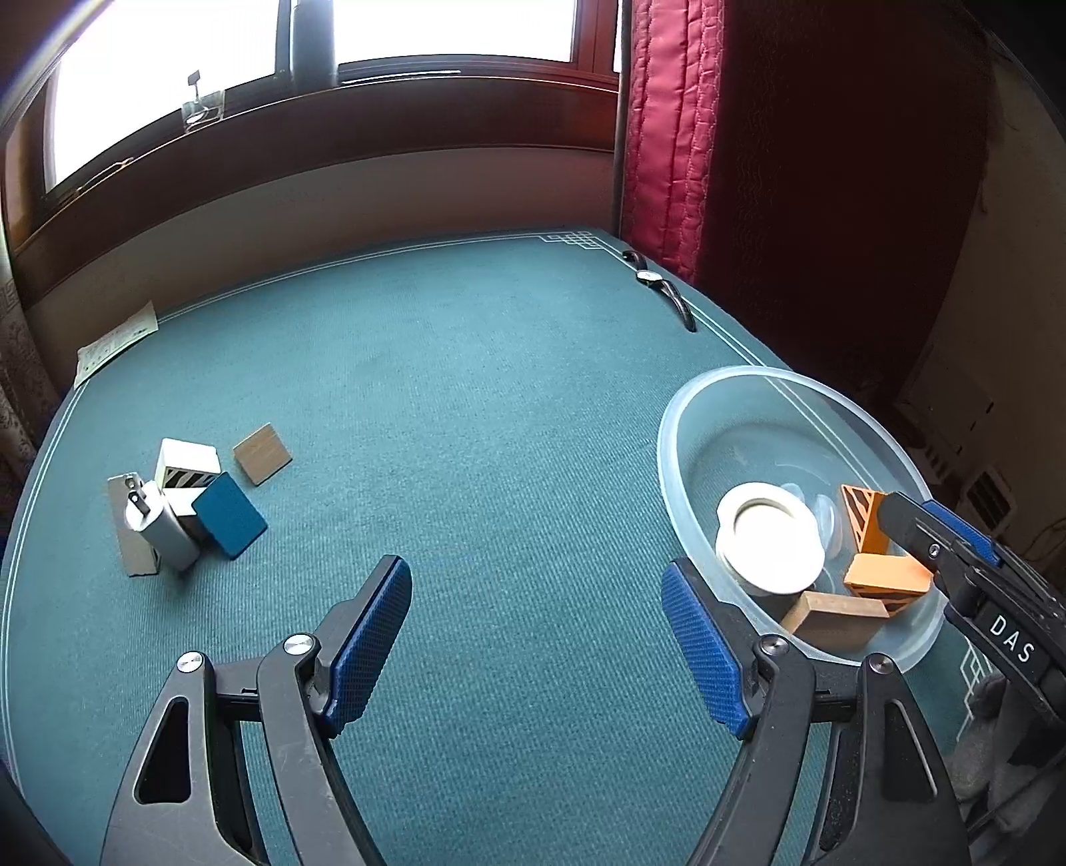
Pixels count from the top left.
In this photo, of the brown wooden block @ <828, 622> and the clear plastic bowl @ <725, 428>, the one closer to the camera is the brown wooden block.
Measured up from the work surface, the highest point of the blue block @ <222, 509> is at 2.6 centimetres.
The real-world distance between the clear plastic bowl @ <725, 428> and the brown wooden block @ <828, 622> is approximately 15.3 centimetres.
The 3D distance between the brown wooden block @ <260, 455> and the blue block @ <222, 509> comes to 4.6 centimetres.
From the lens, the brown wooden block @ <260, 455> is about 20.7 centimetres away.
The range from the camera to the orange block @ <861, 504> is 20.5 centimetres.
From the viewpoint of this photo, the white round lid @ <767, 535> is 18.3 centimetres away.
